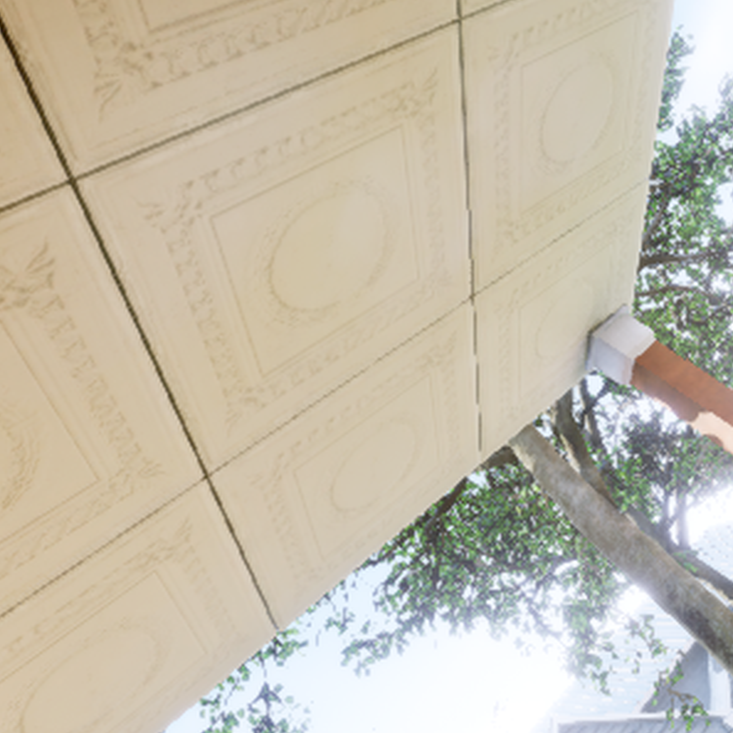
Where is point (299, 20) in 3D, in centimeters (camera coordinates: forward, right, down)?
(169, -14, -75)

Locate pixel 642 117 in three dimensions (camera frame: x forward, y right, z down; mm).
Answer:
(2725, 1031, -933)

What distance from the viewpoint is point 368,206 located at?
2137mm

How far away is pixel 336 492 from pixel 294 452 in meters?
0.34

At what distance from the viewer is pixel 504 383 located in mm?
3172

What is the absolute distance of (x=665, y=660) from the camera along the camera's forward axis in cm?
2922

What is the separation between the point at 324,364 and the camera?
7.88ft

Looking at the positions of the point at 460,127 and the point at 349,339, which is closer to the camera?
the point at 460,127

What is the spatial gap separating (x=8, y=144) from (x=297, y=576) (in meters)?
1.88

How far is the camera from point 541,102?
2.32 meters

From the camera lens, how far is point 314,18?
170 centimetres

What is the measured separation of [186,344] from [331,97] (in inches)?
27.2

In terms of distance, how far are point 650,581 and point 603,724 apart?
15345mm

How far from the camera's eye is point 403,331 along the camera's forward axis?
2.55 m

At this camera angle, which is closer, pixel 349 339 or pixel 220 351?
pixel 220 351

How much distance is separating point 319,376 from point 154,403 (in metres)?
0.50

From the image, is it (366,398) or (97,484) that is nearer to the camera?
(97,484)

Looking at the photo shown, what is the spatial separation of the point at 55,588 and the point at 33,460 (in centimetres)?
45

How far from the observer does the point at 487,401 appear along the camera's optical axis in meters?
3.16

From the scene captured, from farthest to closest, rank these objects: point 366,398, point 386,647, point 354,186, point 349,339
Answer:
point 386,647, point 366,398, point 349,339, point 354,186

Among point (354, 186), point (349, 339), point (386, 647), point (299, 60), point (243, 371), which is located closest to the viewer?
point (299, 60)

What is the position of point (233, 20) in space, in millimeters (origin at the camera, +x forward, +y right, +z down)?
(1603, -262, -706)

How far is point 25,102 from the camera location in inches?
58.5
